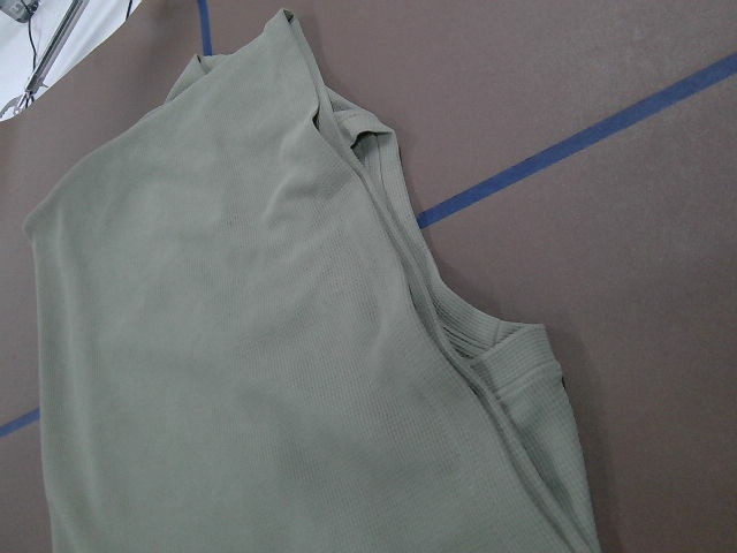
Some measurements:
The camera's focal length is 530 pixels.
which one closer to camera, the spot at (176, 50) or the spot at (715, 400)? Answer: The spot at (715, 400).
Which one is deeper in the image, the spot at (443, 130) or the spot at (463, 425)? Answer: The spot at (443, 130).
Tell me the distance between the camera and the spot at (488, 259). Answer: 27.6cm.
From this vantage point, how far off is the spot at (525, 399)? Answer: 23.8cm.
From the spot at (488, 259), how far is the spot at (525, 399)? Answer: 7.4cm.
